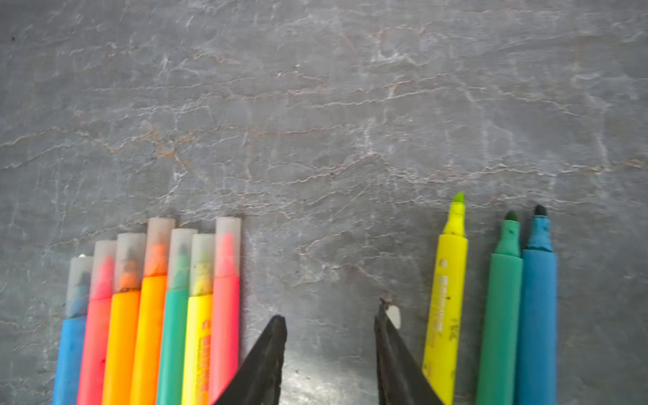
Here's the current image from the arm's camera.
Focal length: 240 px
the pink pen at (225, 320) observed depth: 0.144 m
the point at (350, 53) observed depth: 0.183 m
the point at (487, 350) observed depth: 0.125 m
the point at (377, 233) observed depth: 0.154 m
the point at (258, 159) observed depth: 0.175 m
the point at (413, 88) observed depth: 0.171 m
